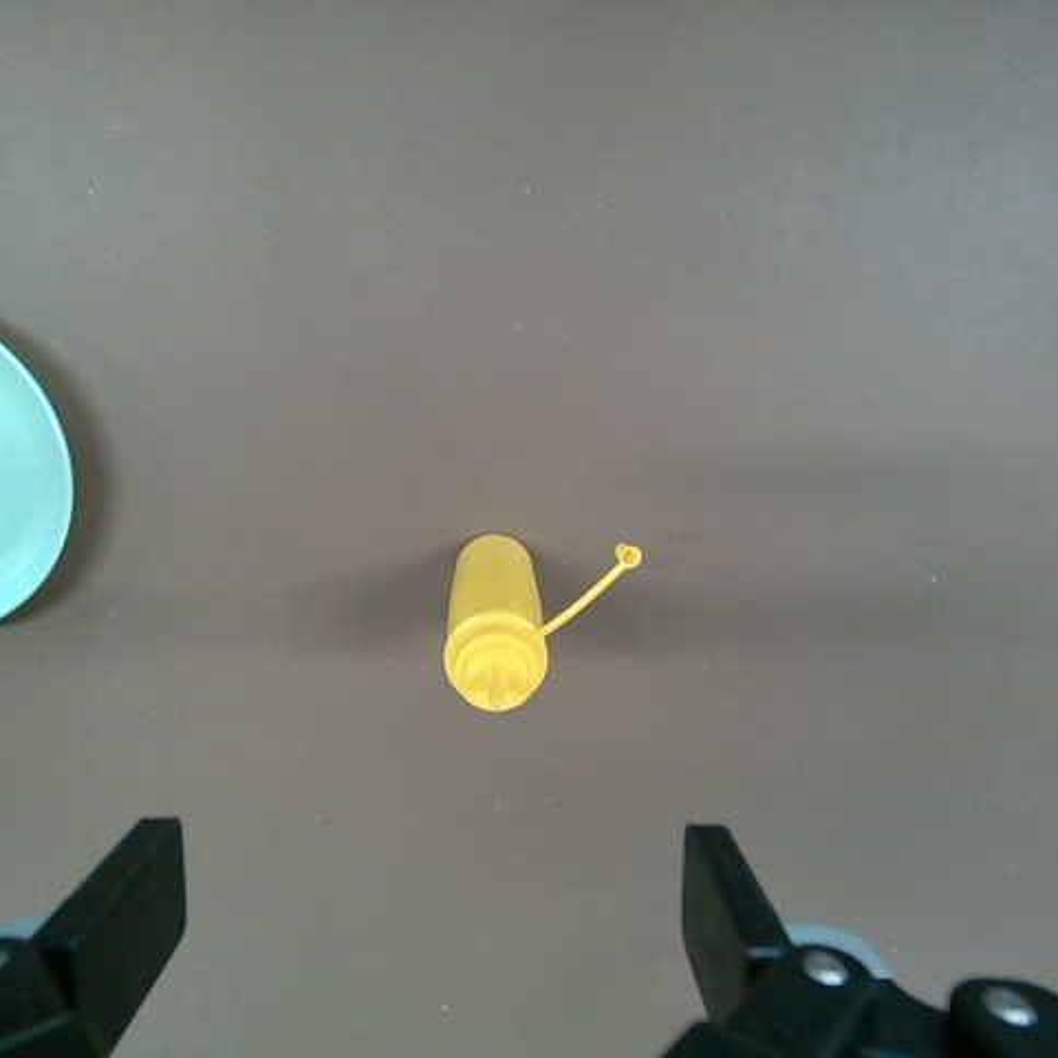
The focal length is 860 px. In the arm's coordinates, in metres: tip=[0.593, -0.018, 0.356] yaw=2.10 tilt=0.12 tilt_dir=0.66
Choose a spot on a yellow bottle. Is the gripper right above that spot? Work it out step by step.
Yellow bottle: pixel (497, 627)
Going straight down, the gripper lands at: (462, 493)
Gap right in the picture: about 0.017 m
Gap up in the picture: about -0.034 m
Picture right, in the arm's axes = (cos(yaw), sin(yaw)) = (cos(2.10), sin(2.10)) = (-0.505, 0.863)
Picture up, in the arm's axes = (-sin(yaw), cos(yaw)) = (-0.863, -0.505)
Move = gap right * picture right + gap up * picture up = 0.017 * (-0.505, 0.863) + (-0.034) * (-0.863, -0.505) = (0.021, 0.032) m
Target = tip + move = (0.593, -0.018) + (0.021, 0.032) = (0.614, 0.014) m
Length of the move = sqrt(0.021^2 + 0.032^2) = 0.038 m
Lined up (within 0.02 m)? 0.038 >= 0.02, so no
